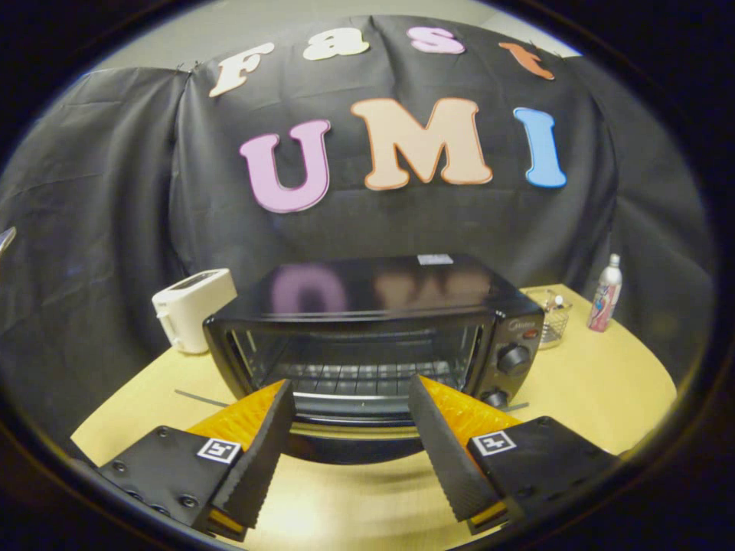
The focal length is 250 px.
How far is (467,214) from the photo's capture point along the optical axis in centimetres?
64.0

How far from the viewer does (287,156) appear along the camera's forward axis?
632 millimetres

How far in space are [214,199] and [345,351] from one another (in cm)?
71.8

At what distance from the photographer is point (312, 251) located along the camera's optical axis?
736mm

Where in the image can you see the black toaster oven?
(374, 337)

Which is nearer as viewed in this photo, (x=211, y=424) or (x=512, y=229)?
(x=211, y=424)

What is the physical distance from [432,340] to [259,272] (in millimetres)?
623

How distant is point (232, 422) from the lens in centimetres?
8.1

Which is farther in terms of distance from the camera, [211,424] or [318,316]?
[318,316]

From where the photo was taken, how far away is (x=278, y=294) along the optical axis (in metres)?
0.271

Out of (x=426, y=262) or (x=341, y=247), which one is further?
(x=341, y=247)

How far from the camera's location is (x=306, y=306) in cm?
23.1

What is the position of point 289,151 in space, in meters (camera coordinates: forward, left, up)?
(0.625, 0.222, 0.421)

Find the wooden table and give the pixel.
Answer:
[592,383]

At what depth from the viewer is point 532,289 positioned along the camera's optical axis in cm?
68.0

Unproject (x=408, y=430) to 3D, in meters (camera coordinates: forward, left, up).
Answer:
(0.246, -0.053, -0.214)

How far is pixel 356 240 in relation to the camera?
27.82 inches

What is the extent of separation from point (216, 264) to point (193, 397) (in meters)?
0.614

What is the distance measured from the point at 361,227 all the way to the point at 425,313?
0.531 metres
